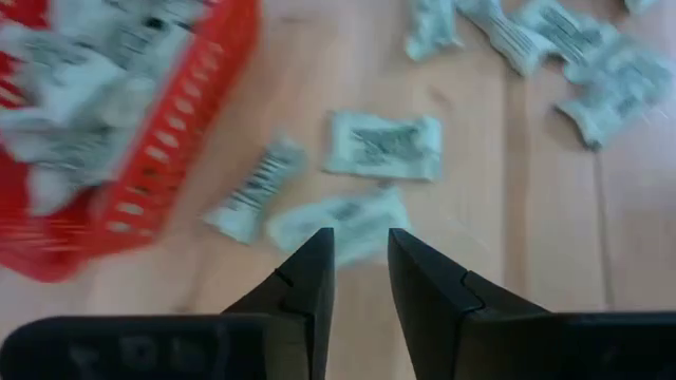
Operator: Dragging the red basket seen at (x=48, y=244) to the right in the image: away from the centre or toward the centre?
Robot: toward the centre
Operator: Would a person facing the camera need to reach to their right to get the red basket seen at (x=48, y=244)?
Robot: yes
